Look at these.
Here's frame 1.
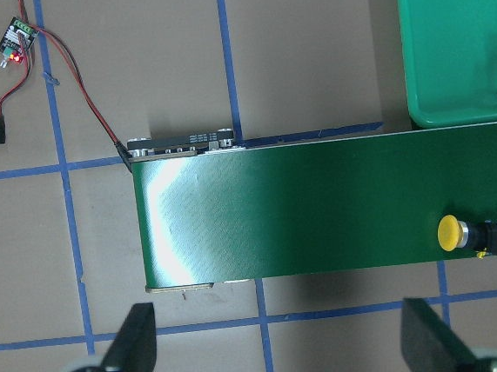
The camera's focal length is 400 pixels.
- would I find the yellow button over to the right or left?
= right
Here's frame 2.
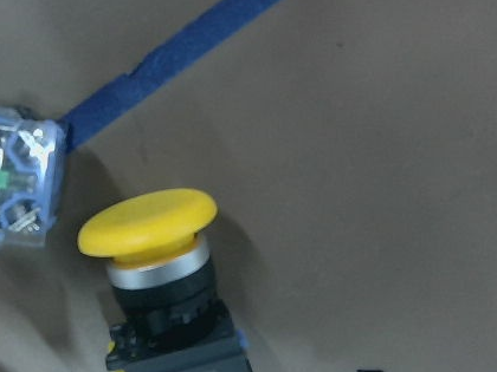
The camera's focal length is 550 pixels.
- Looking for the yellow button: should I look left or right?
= left
